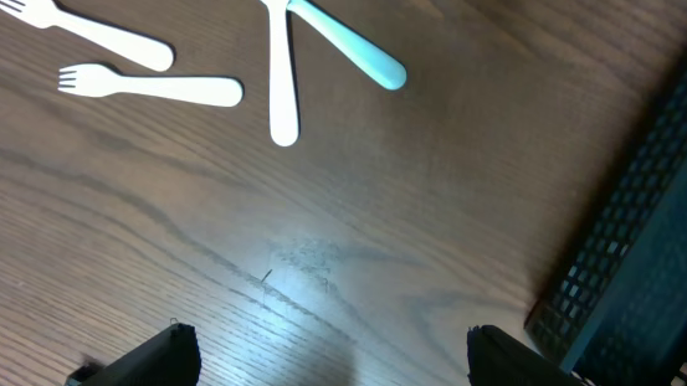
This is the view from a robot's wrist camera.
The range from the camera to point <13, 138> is 13.3 in.
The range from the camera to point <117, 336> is 13.3 in.
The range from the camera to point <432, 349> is 12.8 in.
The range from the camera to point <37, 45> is 13.1 in.
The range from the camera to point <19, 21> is 13.1 in.
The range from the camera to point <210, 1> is 12.8 in.
